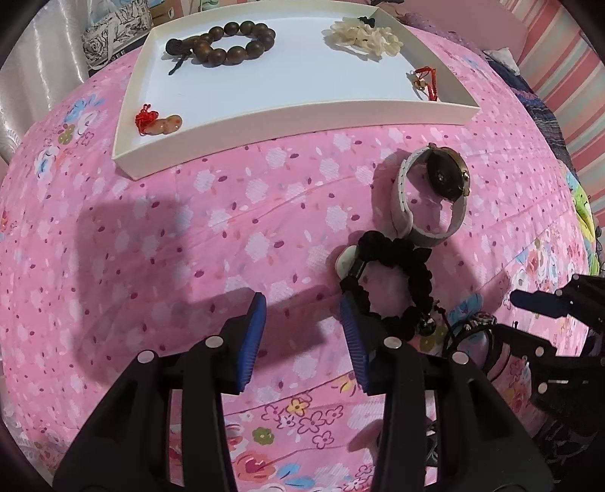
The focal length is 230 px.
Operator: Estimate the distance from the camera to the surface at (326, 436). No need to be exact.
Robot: 0.11 m.
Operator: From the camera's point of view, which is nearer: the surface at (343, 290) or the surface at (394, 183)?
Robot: The surface at (343, 290).
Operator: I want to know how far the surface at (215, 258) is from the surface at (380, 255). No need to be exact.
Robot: 0.10 m.
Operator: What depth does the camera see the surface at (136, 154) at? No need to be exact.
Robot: 0.12 m.
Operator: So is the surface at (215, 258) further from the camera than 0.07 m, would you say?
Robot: Yep.
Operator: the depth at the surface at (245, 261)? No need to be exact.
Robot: 0.14 m.
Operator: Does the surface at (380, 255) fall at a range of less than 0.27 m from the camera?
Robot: Yep.
